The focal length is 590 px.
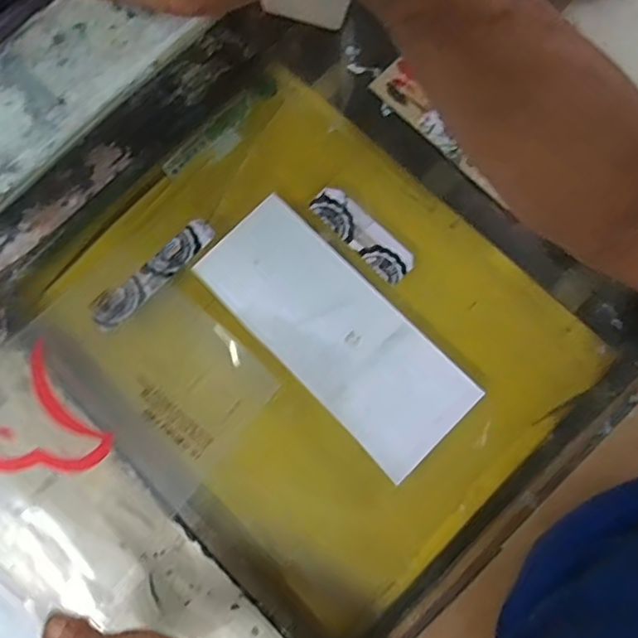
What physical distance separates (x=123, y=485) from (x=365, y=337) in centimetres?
27.3

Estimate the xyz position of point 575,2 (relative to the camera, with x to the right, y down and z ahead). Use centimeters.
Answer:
(65.2, -80.6, 150.6)

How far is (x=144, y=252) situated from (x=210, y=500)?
0.261m

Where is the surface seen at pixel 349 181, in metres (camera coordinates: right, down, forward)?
(0.034, -0.156, 0.669)

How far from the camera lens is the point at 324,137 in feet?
2.201

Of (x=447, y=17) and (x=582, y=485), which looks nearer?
(x=447, y=17)

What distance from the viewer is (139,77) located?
0.733ft

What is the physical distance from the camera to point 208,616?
0.538m

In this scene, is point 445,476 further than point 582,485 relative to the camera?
Yes

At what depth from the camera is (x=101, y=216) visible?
2.068 ft

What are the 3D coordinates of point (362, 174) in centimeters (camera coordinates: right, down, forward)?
(4.9, -16.3, 66.6)

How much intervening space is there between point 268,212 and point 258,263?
2.15 inches

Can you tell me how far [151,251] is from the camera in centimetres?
61.9

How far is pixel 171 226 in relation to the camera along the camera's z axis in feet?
2.081

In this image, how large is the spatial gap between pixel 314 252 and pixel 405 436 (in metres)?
0.205

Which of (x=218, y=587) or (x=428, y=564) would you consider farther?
(x=428, y=564)

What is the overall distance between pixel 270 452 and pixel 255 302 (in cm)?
15.3

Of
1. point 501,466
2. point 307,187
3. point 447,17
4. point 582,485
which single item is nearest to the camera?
point 447,17

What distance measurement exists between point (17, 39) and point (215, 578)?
481 mm

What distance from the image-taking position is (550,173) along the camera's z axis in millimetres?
294

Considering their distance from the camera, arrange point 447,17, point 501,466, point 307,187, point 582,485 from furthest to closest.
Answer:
point 307,187 → point 501,466 → point 582,485 → point 447,17

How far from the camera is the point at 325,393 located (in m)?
0.578

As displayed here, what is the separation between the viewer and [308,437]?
611 millimetres
